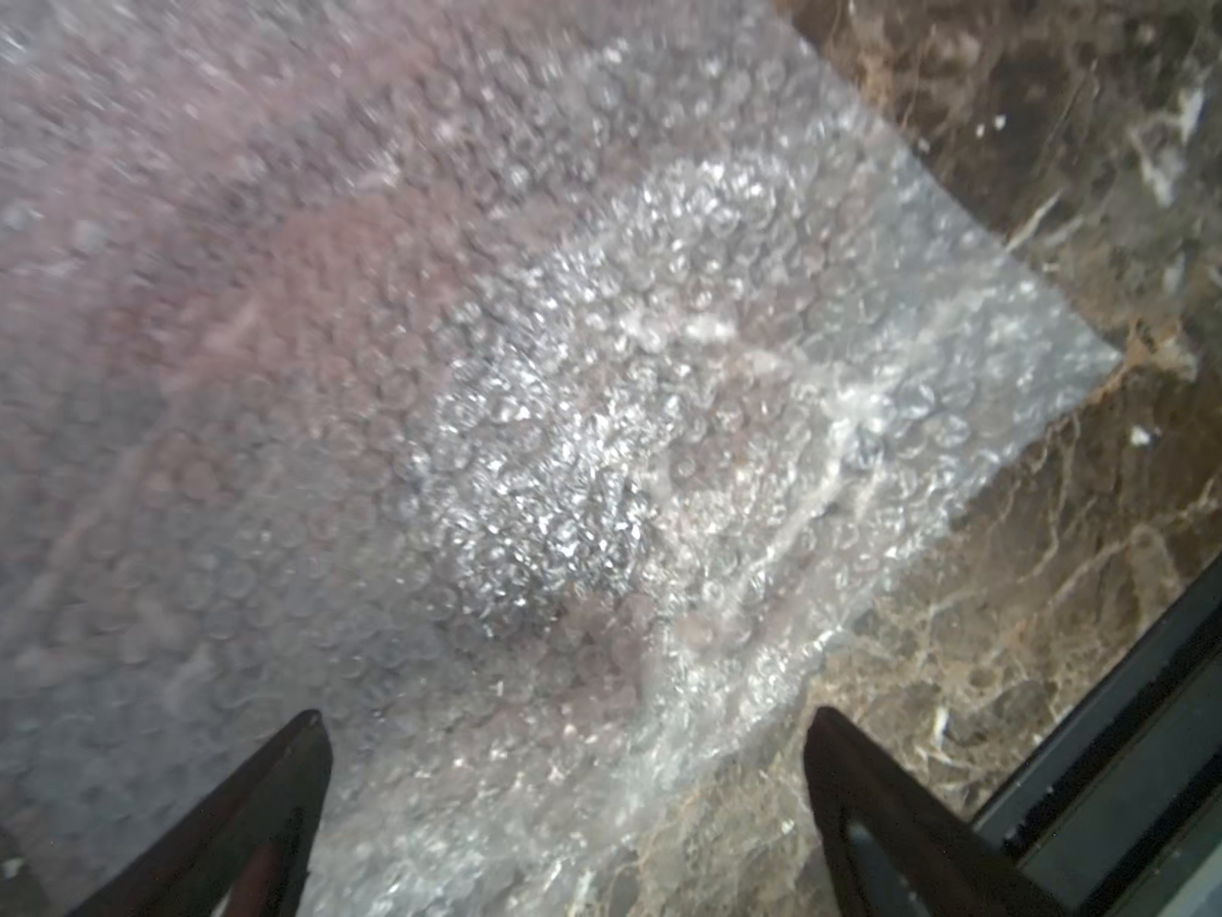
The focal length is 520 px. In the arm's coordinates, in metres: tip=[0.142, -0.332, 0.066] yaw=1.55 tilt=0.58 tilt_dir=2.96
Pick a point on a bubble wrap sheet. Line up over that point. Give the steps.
Bubble wrap sheet: pixel (431, 367)
Where the gripper would land: (543, 649)
Gap right in the picture: about -0.034 m
Gap up in the picture: about 0.077 m
Picture right, in the arm's axes = (cos(yaw), sin(yaw)) = (cos(1.55), sin(1.55)) = (0.021, 1.000)
Picture up, in the arm's axes = (-sin(yaw), cos(yaw)) = (-1.000, 0.021)
Move = gap right * picture right + gap up * picture up = -0.034 * (0.021, 1.000) + 0.077 * (-1.000, 0.021) = (-0.078, -0.032) m
Goal = tip + move = (0.142, -0.332) + (-0.078, -0.032) = (0.064, -0.364) m
Length of the move = sqrt((-0.078)^2 + (-0.032)^2) = 0.084 m
Already lined up (within 0.02 m)? 0.084 >= 0.02, so no
